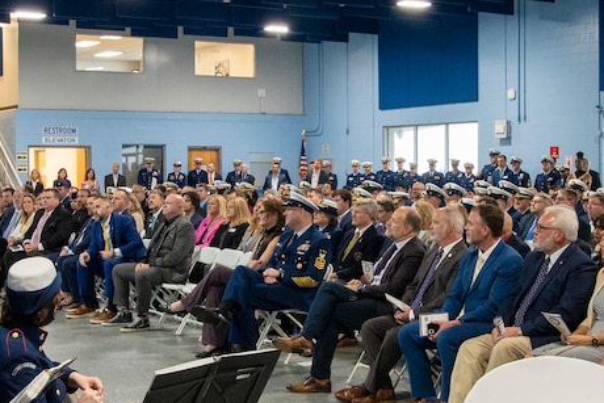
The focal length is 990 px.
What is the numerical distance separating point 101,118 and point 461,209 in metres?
19.0

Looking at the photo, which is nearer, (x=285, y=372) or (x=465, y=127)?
(x=285, y=372)

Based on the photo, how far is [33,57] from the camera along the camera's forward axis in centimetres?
2457

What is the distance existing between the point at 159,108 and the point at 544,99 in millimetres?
10362

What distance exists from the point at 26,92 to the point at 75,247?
1370 centimetres

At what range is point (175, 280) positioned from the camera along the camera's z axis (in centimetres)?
1019

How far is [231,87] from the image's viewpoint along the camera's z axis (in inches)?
1064

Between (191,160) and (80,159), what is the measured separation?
284cm

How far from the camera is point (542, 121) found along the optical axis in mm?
20934

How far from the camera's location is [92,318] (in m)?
10.6

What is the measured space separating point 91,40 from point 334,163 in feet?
23.5

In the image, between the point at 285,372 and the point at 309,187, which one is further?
the point at 309,187

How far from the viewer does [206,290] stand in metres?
9.24

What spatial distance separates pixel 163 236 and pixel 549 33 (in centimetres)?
1286

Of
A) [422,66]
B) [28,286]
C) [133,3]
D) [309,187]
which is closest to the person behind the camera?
[28,286]

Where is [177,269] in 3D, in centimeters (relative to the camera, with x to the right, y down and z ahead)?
(-127, 70, 1024)

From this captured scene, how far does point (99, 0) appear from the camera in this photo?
1970 centimetres

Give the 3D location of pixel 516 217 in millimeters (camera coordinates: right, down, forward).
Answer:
(2391, 173, 11064)

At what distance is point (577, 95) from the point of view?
20125 mm

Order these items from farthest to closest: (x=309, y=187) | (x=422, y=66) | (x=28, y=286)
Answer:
1. (x=422, y=66)
2. (x=309, y=187)
3. (x=28, y=286)

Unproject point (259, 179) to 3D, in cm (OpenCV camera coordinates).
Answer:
(-118, -62, 2753)

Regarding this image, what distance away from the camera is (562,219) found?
6248 mm

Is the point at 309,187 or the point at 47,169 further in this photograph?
the point at 47,169
